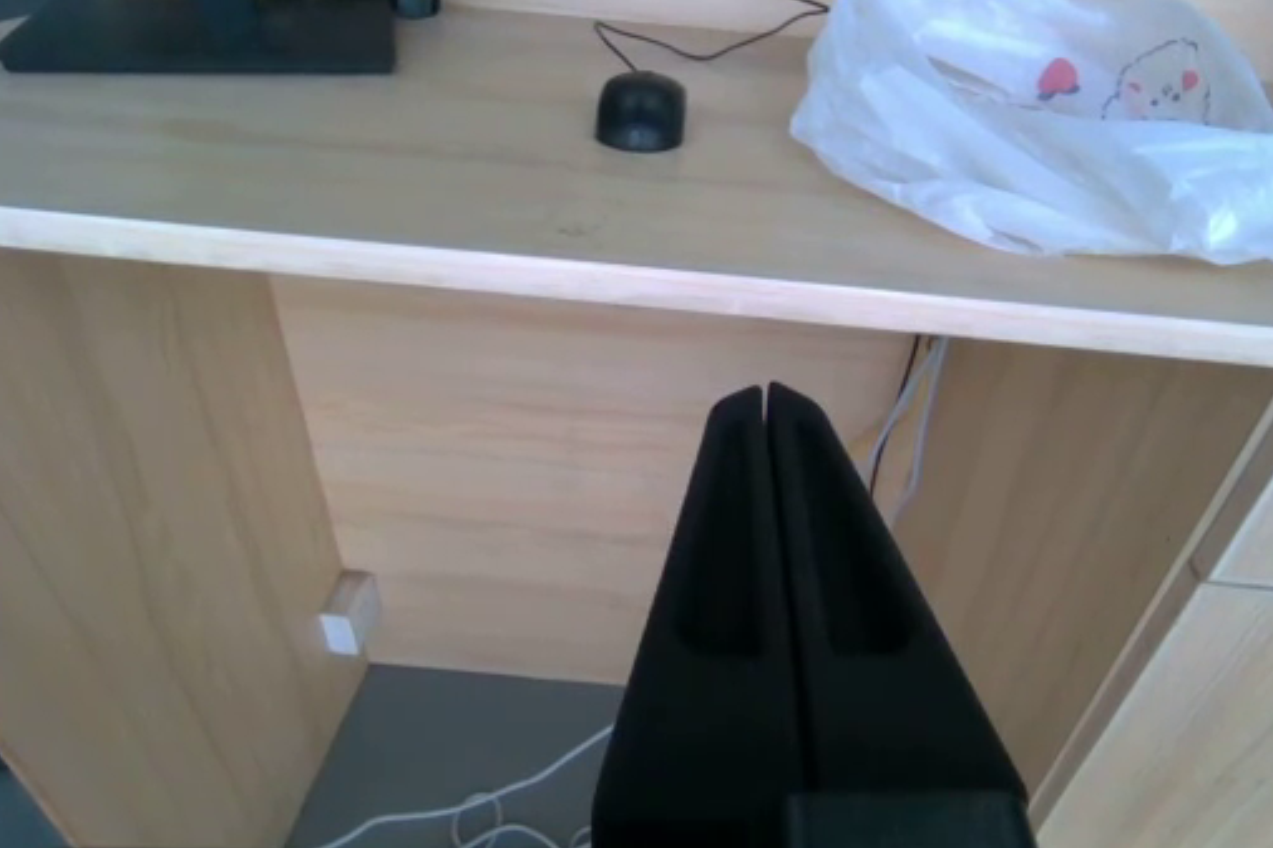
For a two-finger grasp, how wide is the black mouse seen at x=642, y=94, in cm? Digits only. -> 5
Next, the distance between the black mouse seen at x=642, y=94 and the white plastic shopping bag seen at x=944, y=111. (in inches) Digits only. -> 7
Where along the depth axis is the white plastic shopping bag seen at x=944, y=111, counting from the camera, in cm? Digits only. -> 38
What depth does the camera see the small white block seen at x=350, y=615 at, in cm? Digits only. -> 112
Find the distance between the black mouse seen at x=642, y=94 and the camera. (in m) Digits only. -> 0.46
